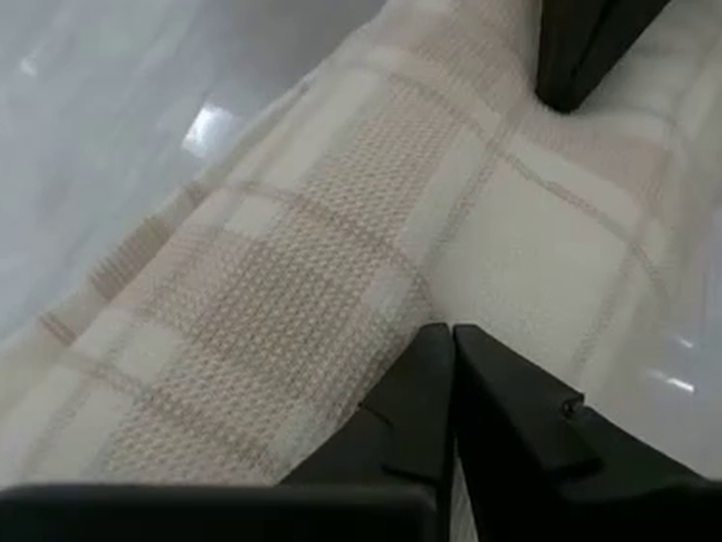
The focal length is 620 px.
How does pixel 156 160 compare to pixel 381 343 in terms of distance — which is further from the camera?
pixel 156 160

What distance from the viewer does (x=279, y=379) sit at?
9.5 centimetres

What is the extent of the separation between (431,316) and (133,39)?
10.5cm

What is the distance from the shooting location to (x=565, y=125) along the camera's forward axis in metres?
0.14

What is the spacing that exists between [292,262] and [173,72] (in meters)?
0.08

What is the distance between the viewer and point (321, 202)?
0.11m

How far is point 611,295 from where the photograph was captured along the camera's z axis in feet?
0.44

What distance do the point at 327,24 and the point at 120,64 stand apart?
0.191 feet

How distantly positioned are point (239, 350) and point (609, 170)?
9.8cm

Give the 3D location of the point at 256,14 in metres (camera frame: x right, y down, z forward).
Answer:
(-0.028, -0.070, 0.170)

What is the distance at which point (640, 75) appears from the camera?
15.6 cm

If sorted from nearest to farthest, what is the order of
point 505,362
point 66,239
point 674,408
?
point 505,362 → point 66,239 → point 674,408

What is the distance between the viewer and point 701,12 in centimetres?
16.5

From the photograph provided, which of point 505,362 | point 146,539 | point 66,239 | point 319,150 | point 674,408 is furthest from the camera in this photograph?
point 674,408

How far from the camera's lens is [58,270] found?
0.13 metres

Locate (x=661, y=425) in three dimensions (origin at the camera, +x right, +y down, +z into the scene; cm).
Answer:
(8.6, 4.4, 17.4)

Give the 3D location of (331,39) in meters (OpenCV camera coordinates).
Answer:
(-0.008, -0.066, 0.175)

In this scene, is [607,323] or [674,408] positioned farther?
[674,408]

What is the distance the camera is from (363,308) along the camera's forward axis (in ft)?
0.34

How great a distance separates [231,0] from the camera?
16.8 cm

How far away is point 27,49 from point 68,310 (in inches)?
2.51

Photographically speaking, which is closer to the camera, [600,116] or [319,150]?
[319,150]

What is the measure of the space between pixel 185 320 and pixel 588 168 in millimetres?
97
